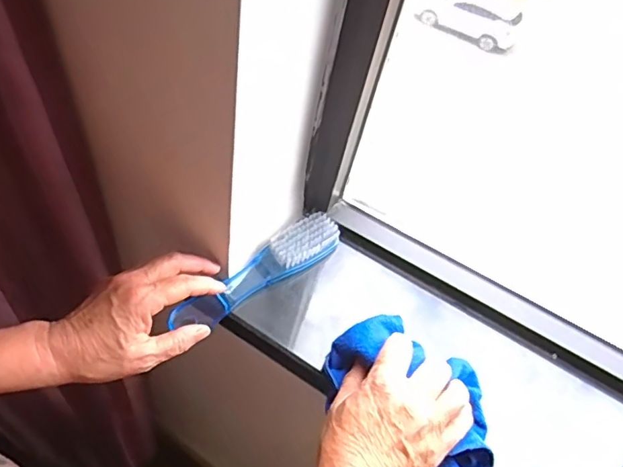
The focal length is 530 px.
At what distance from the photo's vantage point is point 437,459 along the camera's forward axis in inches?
15.78

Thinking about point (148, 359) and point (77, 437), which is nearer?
point (148, 359)

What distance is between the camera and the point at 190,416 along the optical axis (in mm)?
884

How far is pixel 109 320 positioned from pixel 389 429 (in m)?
0.22

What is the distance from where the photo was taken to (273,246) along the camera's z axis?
1.657ft

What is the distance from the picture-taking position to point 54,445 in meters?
1.08

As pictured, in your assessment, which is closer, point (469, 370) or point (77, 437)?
point (469, 370)

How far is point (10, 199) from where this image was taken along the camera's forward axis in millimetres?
595

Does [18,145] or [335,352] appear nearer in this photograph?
[335,352]

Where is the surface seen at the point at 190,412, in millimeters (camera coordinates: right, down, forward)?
(-204, 301, 881)

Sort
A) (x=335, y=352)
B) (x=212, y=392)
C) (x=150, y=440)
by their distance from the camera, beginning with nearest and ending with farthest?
(x=335, y=352)
(x=212, y=392)
(x=150, y=440)

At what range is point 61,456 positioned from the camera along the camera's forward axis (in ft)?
3.54

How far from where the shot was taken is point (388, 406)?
1.298 ft

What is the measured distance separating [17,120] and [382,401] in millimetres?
453

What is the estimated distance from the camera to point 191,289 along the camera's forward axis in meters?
0.43

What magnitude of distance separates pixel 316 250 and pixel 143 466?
2.905ft

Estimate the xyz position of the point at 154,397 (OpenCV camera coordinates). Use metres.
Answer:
(-0.266, 0.278, 0.883)

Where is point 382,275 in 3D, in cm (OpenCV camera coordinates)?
(14.6, 8.6, 112.1)

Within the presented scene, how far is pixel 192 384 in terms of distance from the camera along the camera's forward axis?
0.88 metres

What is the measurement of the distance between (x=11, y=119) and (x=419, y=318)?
2.769 feet

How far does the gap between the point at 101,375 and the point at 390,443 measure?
22.0 cm

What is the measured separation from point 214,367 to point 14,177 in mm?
458

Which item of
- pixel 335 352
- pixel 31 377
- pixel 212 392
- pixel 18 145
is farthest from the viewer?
pixel 212 392
